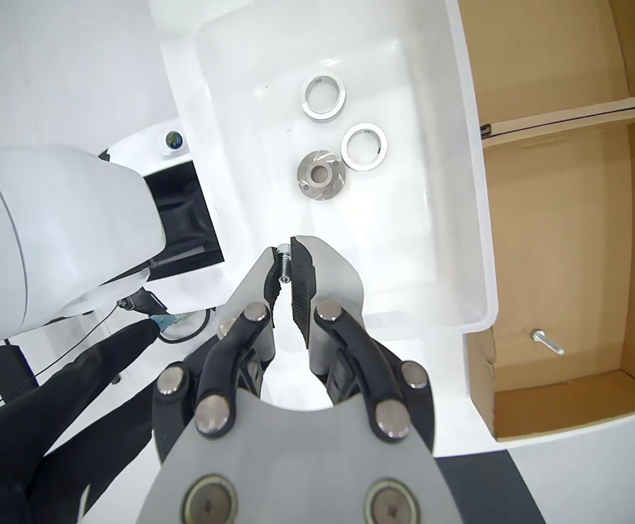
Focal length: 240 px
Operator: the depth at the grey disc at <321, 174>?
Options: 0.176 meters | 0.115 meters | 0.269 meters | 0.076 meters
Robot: 0.269 meters
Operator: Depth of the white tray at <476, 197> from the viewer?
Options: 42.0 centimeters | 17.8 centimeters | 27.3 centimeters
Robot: 17.8 centimeters
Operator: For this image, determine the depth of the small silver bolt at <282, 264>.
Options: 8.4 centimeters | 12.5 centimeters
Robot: 12.5 centimeters
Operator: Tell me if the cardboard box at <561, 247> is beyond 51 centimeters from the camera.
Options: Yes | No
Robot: No
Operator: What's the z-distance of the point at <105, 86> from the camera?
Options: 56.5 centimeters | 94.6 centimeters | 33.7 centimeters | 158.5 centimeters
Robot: 94.6 centimeters
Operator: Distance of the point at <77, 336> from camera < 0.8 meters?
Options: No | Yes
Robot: No
